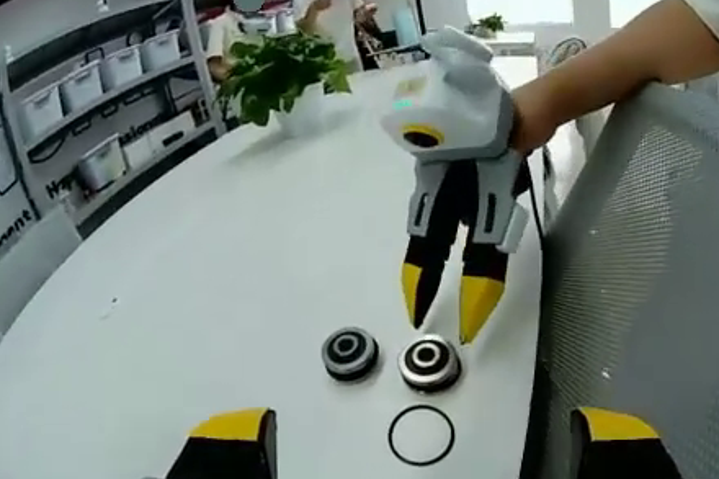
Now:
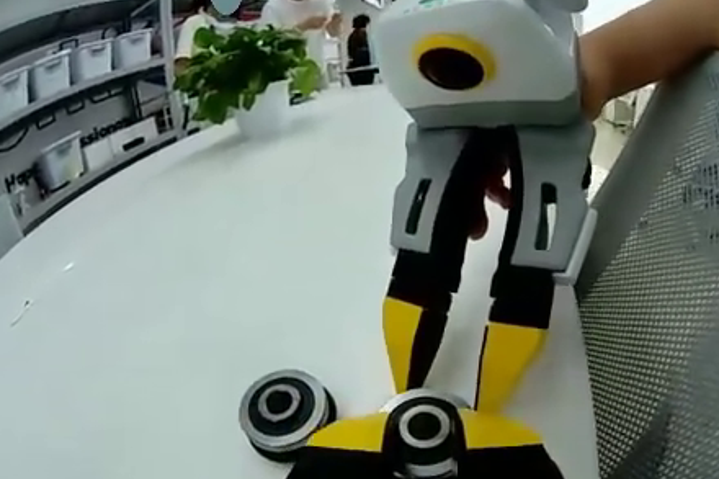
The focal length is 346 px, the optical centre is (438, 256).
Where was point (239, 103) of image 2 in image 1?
[279, 107]
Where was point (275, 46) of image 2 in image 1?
[306, 54]
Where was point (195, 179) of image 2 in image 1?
[250, 179]
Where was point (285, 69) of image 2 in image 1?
[318, 73]
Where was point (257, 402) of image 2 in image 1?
[332, 346]
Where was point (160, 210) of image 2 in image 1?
[225, 211]
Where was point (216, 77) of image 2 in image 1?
[255, 85]
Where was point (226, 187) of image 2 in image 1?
[281, 187]
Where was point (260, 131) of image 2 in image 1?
[301, 126]
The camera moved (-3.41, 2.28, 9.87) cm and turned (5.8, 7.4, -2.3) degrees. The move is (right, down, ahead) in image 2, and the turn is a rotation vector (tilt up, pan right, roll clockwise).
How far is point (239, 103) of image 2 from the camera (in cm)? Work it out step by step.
In image 1: (279, 107)
Lens distortion: too large to triangulate
Depth: about 63.1 cm
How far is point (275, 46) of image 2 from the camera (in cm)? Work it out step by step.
In image 1: (306, 54)
Lens distortion: too large to triangulate
Depth: about 61.2 cm
